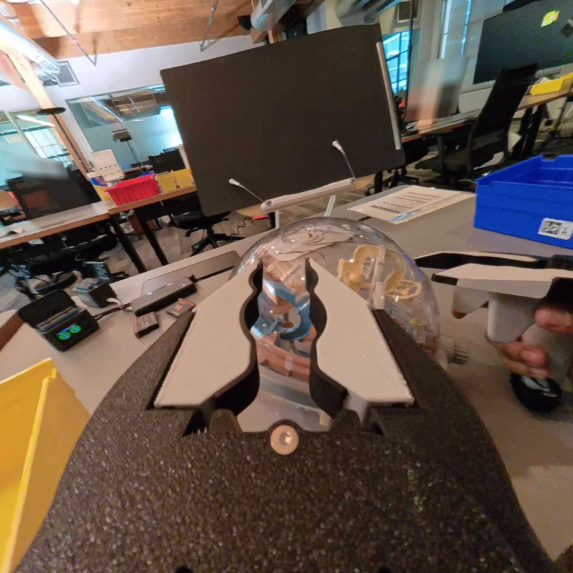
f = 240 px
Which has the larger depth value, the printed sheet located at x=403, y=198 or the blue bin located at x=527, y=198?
the printed sheet
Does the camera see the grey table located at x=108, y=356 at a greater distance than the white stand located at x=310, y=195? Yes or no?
no
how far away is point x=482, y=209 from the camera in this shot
around 50.5 cm
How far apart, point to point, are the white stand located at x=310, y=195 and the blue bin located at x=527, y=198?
around 38.9 cm
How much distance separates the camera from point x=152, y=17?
around 456.8 cm
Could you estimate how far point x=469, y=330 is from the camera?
around 31.7 cm
